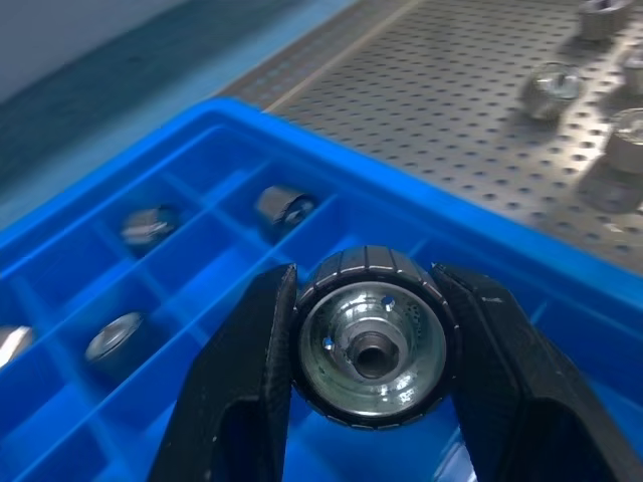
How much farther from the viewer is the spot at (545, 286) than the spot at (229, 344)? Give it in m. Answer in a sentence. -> It's 0.076 m farther away.
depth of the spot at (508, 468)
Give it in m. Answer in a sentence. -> It's roughly 0.065 m from the lens.
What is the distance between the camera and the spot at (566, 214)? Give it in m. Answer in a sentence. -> The depth is 0.225 m.
